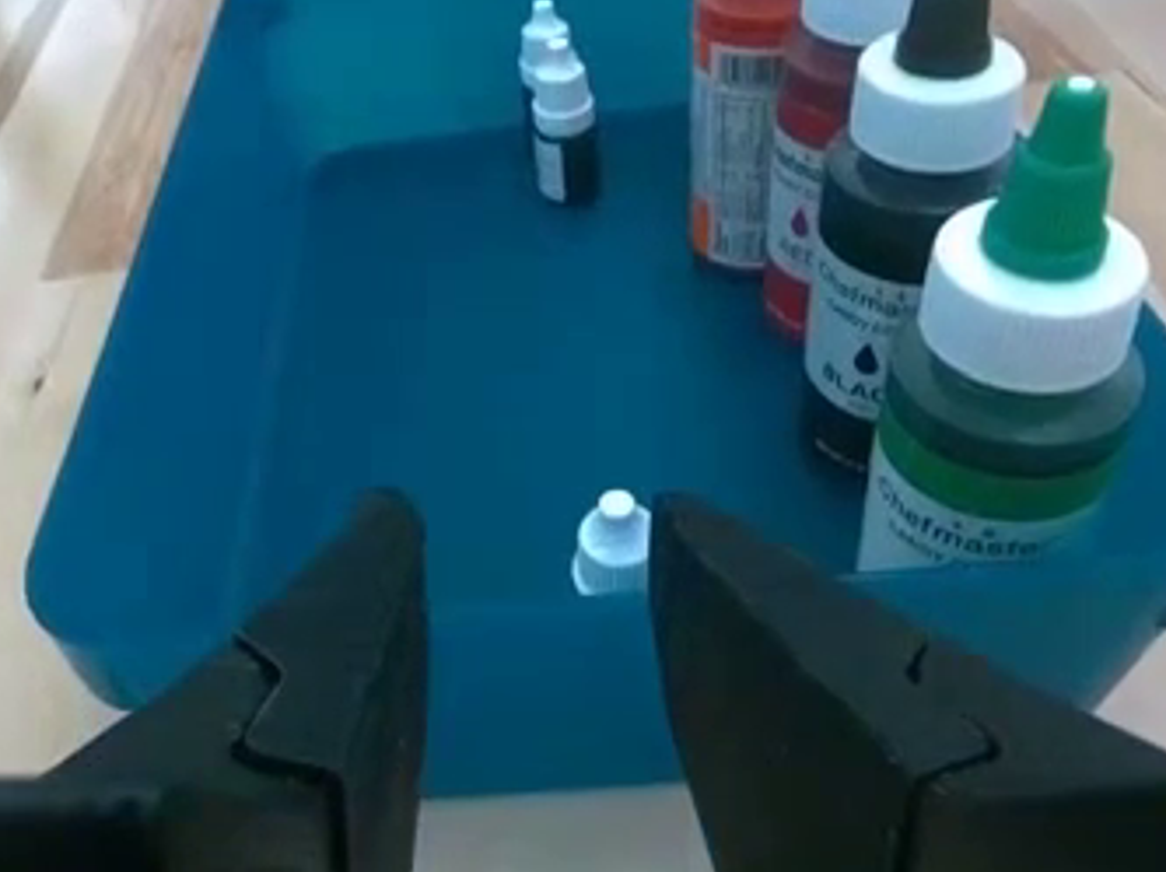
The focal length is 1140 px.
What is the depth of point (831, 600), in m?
0.080
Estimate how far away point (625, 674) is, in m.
0.175
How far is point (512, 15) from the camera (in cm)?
36.5
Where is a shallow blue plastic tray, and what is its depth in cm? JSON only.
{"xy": [421, 334], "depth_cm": 31.5}
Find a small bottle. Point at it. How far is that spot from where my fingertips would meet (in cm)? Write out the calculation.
Where the fingertips would meet: at (541, 531), depth ≈ 10.9 cm
Small bottle: at (561, 134), depth ≈ 32.9 cm
Forward = object depth - fingertip depth = 32.9 - 10.9 = 22.0 cm
Right of the fingertips ≈ 2.7 cm
Down from the fingertips ≈ -7.7 cm
Straight-line distance = √(forward² + right² + down²) = √(22.0² + 2.7² + (-7.7)²) = 23.5 cm
